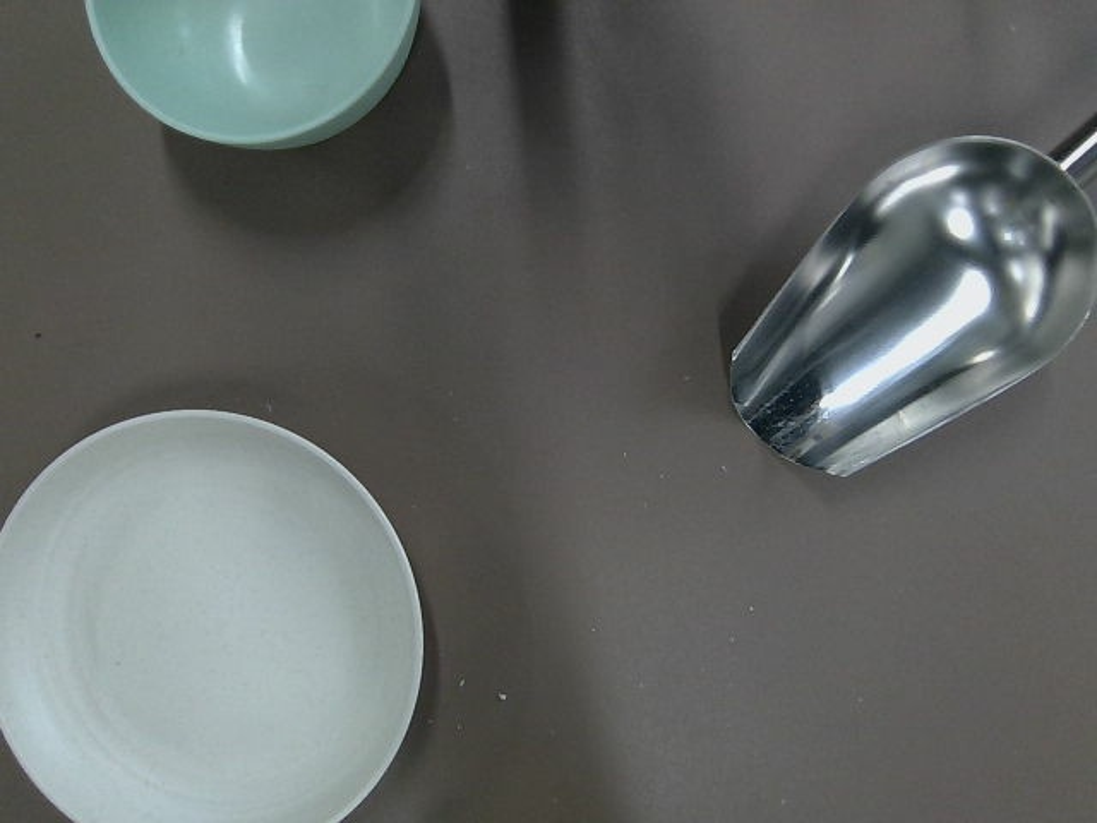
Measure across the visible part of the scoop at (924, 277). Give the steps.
Actual size ≈ 9.9 cm
Opposite edges: (871, 182), (990, 396)
Size in pixels = √((990 − 871)² + (396 − 182)²) = 245 px
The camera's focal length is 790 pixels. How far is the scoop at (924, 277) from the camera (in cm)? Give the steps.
Depth = focal length × actual size ÷ size in pixels = 790 × 9.9 ÷ 245 = 31.9 cm
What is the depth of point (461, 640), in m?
0.36
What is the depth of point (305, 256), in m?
0.36
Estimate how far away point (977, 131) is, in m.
0.34
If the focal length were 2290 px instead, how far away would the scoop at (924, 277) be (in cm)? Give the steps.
Depth = focal length × actual size ÷ size in pixels = 2290 × 9.9 ÷ 245 = 92.5 cm
